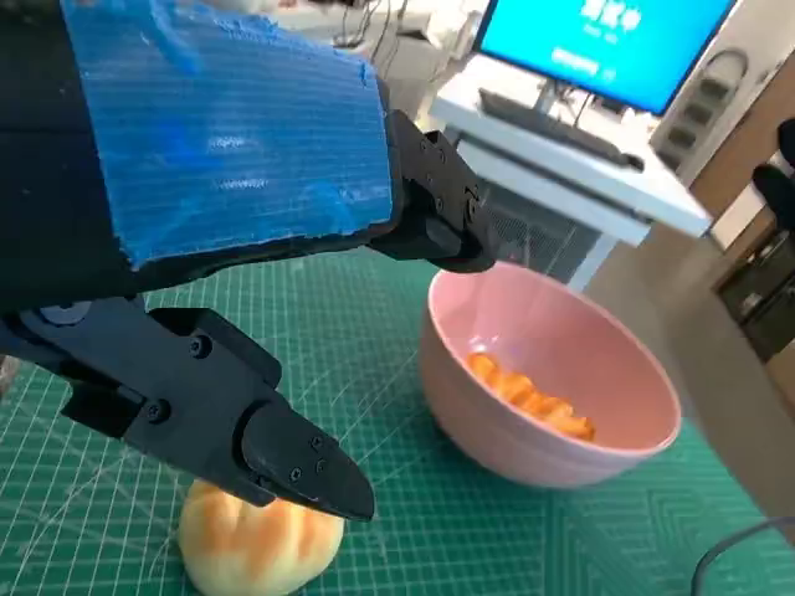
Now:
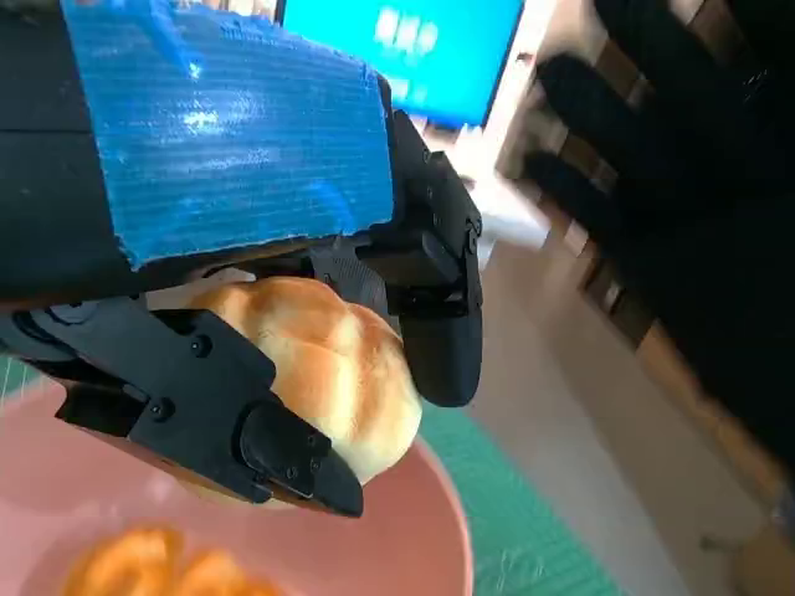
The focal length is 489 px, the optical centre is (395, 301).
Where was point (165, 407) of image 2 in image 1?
on the gripper
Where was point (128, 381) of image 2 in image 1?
on the gripper
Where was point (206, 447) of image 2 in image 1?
on the gripper
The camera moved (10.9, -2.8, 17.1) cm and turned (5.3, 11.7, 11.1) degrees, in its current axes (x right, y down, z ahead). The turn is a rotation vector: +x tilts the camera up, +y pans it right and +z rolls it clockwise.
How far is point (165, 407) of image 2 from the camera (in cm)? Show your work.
Same point in image 1: it moves with the camera, so can't triangulate
Depth by eye: about 8.2 cm
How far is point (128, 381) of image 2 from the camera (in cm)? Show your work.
Same point in image 1: it moves with the camera, so can't triangulate
Depth by eye: about 7.7 cm
